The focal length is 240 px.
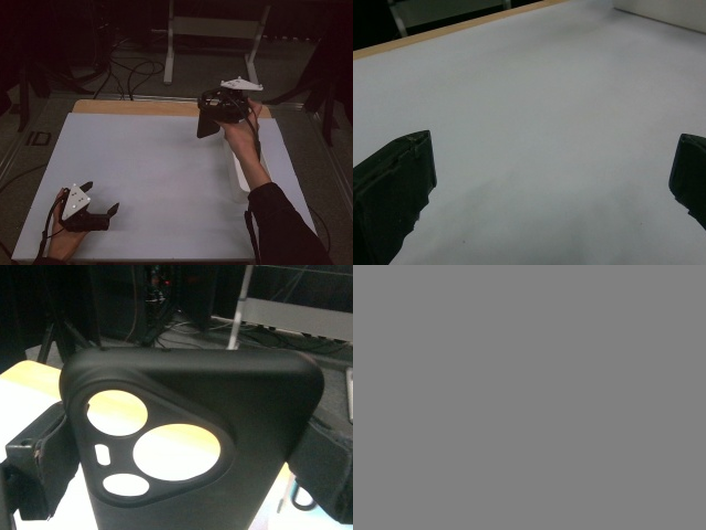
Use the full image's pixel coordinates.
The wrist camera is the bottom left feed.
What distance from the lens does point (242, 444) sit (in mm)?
82

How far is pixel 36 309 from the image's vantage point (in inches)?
52.36

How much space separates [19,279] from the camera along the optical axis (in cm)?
117.5

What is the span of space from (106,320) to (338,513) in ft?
5.280

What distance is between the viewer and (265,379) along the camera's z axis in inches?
2.76

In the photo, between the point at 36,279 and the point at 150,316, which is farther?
the point at 150,316

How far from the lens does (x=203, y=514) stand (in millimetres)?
100

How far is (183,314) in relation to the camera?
7.186 ft

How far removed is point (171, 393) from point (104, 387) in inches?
0.76

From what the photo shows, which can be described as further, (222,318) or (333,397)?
(222,318)

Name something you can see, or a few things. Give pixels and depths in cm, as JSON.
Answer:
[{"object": "black phone case", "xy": [188, 447], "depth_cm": 38.2}]

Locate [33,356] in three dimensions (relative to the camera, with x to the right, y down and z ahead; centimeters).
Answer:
(-90.5, -26.3, 144.3)

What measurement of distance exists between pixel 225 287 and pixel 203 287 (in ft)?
1.536

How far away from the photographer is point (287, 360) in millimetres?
71

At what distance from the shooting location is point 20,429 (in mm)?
382

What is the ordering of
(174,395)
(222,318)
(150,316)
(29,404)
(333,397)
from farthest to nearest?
1. (222,318)
2. (150,316)
3. (333,397)
4. (29,404)
5. (174,395)

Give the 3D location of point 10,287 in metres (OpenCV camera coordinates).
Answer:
(-0.844, -0.560, 1.142)

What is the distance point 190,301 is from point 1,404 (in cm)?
162.9
